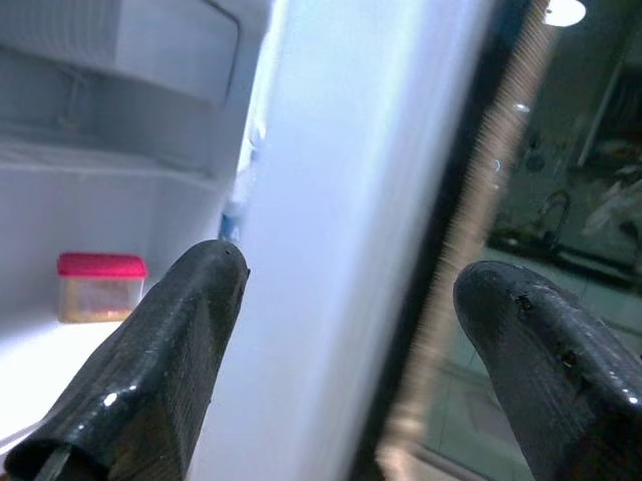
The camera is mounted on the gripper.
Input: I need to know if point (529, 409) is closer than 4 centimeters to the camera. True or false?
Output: false
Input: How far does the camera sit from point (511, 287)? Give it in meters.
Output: 0.078 meters
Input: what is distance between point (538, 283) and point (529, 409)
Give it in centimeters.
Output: 2.2 centimeters
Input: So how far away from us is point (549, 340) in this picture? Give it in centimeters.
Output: 6.6 centimeters
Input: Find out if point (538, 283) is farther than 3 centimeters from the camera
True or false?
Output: true
